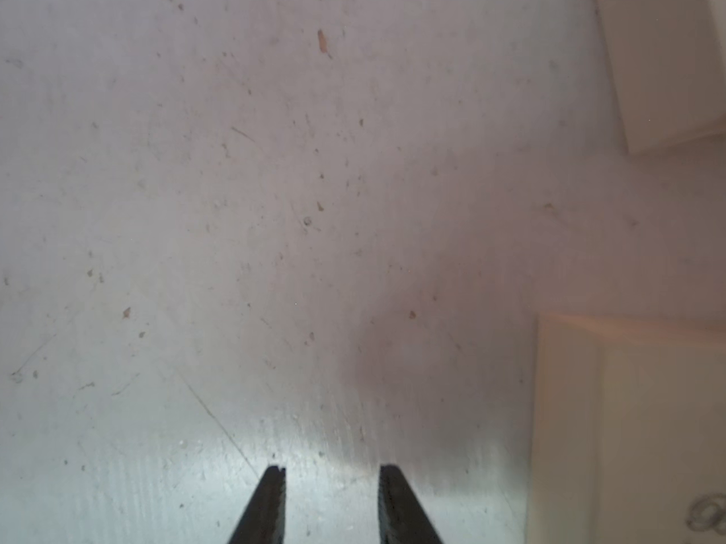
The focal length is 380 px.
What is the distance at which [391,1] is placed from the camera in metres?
0.12

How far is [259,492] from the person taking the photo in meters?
0.08

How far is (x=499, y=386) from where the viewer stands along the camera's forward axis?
0.420 feet

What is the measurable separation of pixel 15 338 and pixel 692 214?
234 mm

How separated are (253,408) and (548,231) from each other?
112mm

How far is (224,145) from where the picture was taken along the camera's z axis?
5.10 inches

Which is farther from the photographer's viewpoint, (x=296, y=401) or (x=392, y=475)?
(x=296, y=401)

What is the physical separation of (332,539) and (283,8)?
171 mm

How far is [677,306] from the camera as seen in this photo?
0.397 ft

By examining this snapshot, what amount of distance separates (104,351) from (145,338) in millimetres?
18

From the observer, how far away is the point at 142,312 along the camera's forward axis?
0.439 feet

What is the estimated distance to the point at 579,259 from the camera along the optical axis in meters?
0.12

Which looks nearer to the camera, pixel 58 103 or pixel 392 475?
pixel 392 475

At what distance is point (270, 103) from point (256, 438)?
0.11 meters

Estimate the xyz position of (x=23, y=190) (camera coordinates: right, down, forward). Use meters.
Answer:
(-0.130, -0.029, 0.135)

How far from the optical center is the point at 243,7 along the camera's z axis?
128mm

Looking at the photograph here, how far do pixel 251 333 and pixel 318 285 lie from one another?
29 mm

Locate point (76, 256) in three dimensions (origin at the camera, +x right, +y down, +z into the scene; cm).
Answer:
(-10.8, -0.6, 13.5)

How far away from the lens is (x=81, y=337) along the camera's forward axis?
0.445ft

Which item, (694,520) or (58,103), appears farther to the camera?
(58,103)

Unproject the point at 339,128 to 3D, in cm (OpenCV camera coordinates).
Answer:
(-0.9, -4.5, 12.7)
